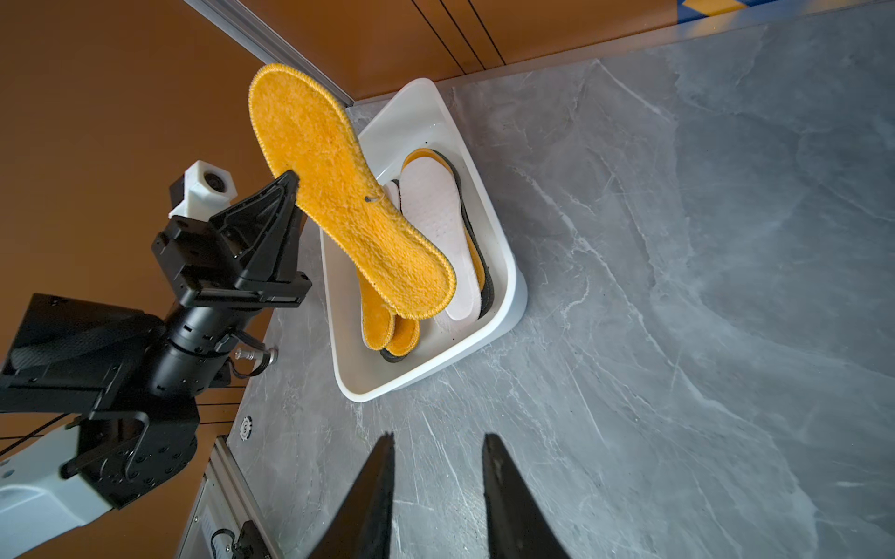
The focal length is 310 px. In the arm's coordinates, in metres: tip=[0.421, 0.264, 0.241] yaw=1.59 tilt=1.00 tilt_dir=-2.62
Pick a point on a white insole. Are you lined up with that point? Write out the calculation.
White insole: pixel (430, 196)
Where the gripper would land if it went straight down: (599, 421)
Offset right in the image ~ -0.150 m
Offset up in the image ~ 0.242 m
Image right, in the arm's axes = (cos(yaw), sin(yaw)) = (cos(1.59), sin(1.59)) = (-0.019, 1.000)
Image up, in the arm's axes = (-sin(yaw), cos(yaw)) = (-1.000, -0.019)
Move = offset right * image right + offset up * image up = -0.150 * (-0.019, 1.000) + 0.242 * (-1.000, -0.019) = (-0.239, -0.155) m
Goal = tip + move = (0.421, 0.264) + (-0.239, -0.155) = (0.182, 0.109) m
Length of the move = sqrt((-0.239)**2 + (-0.155)**2) = 0.285 m
Lined up (within 0.02 m)? 0.285 >= 0.02, so no
